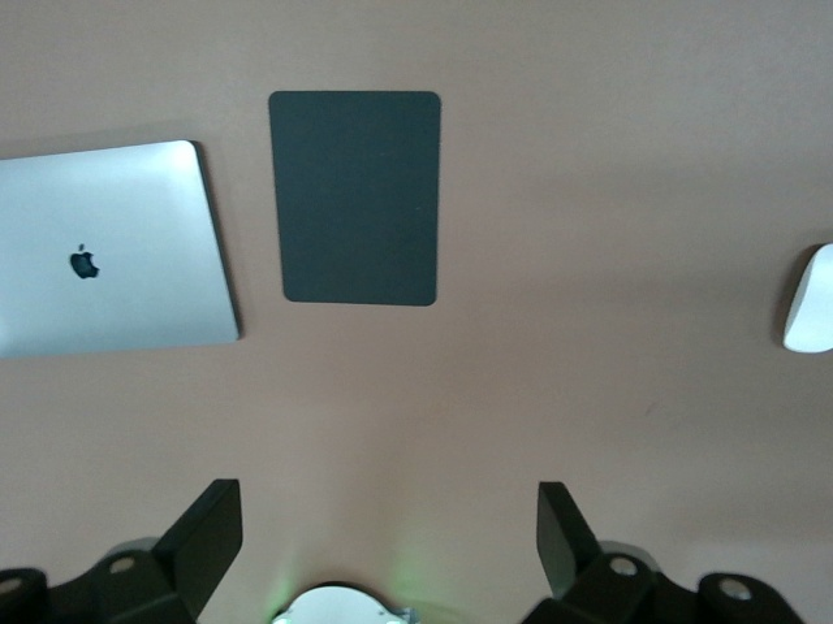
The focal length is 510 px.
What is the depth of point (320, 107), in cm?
47.4
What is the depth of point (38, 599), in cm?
9.7
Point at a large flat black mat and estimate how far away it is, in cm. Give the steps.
Pixel: (358, 195)
Opposite edges: (354, 91), (354, 303)
Apparent size = 303 - 91 = 212 px
Physical size ≈ 20.8 cm
Distance from the camera = focal length × physical size / apparent size = 510 × 20.8 / 212 = 50.0 cm
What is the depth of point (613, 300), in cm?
52.1
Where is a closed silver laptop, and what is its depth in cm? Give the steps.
Pixel: (111, 248)
Opposite edges: (106, 149), (120, 350)
Apparent size = √((120 - 106)² + (350 - 149)²) = 201 px
Physical size ≈ 21.8 cm
Distance from the camera = focal length × physical size / apparent size = 510 × 21.8 / 201 = 55.3 cm
